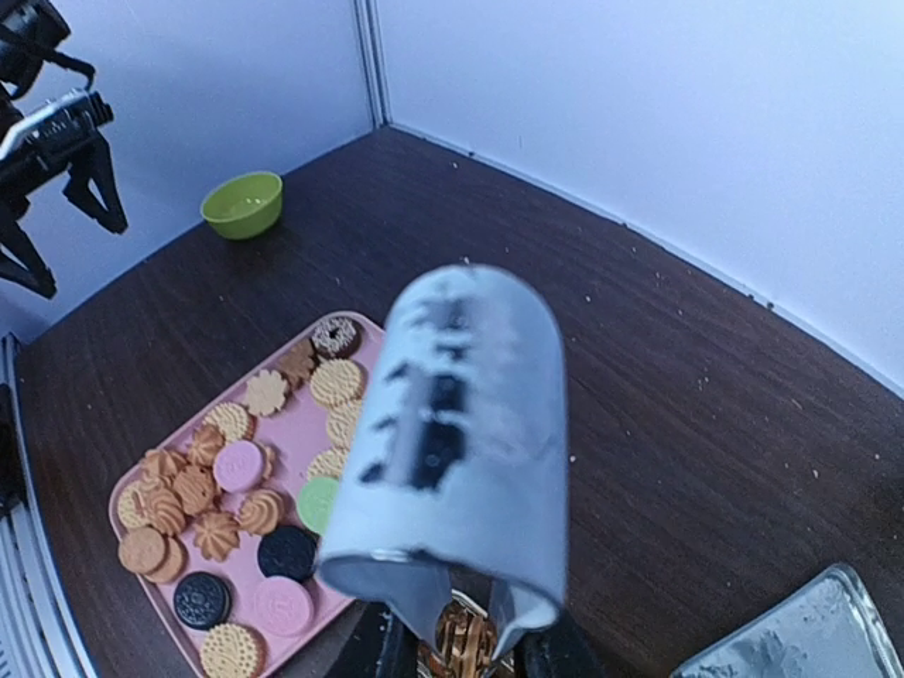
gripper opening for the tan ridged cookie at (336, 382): 4.8 cm
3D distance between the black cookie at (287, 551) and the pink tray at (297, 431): 10.9 cm
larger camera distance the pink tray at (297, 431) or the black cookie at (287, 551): the pink tray
